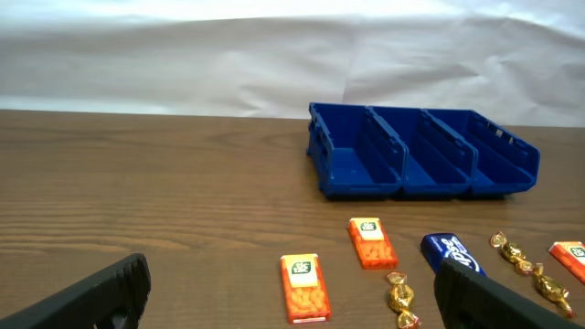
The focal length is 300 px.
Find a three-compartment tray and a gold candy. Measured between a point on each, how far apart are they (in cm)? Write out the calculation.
Three-compartment tray: pixel (388, 152), depth ≈ 40.4 cm
Gold candy: pixel (400, 291), depth ≈ 27.5 cm
Offset in the image plane ≈ 14.0 cm
Depth offset = 40.4 - 27.5 = 12.9 cm
Total distance = sqrt(offset in the image plane^2 + depth offset^2) = sqrt(14.0^2 + 12.9^2) = 19.0 cm
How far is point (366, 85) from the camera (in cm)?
60.1
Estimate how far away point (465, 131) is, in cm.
51.8
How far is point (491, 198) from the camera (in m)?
0.43
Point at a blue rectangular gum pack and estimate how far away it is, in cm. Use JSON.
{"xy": [441, 246], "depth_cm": 31.2}
